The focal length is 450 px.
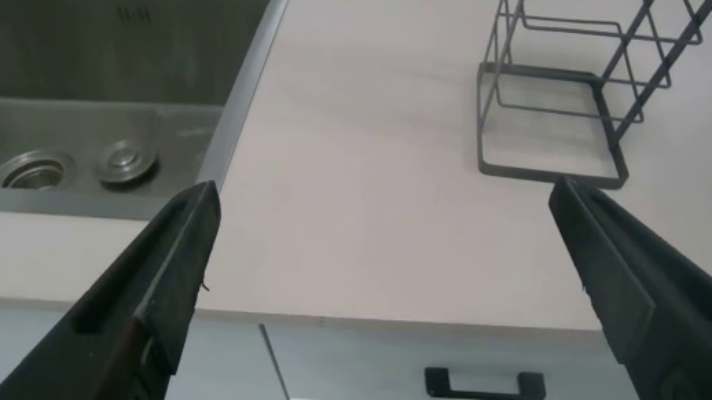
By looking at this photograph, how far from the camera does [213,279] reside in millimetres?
299

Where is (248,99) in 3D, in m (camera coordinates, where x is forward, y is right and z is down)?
(0.413, -0.101, -0.093)

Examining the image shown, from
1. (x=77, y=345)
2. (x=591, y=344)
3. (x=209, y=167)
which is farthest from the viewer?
(x=209, y=167)

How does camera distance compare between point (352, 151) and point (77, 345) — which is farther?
point (352, 151)

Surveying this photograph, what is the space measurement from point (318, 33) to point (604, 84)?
29.7cm

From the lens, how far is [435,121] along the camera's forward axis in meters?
0.399

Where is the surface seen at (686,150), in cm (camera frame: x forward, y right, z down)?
(38.6, 28.9, -4.3)

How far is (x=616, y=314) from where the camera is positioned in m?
0.095

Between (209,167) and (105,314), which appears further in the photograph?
(209,167)

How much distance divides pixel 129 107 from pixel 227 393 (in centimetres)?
45.2

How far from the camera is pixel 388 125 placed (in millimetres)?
396

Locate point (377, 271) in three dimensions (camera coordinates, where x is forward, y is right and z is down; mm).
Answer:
(304, 14, 49)

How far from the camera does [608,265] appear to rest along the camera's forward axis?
0.099 m

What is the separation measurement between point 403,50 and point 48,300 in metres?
0.384

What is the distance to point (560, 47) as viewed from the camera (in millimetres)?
485

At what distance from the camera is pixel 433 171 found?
1.190ft

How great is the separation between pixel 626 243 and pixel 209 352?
33.2 cm

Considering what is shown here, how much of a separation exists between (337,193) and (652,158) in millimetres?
271

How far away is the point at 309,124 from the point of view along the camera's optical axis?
394 mm

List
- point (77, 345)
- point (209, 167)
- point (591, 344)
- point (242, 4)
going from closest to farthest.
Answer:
point (77, 345) < point (591, 344) < point (209, 167) < point (242, 4)

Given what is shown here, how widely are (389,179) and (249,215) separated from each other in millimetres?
112

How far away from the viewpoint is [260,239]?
1.047 feet
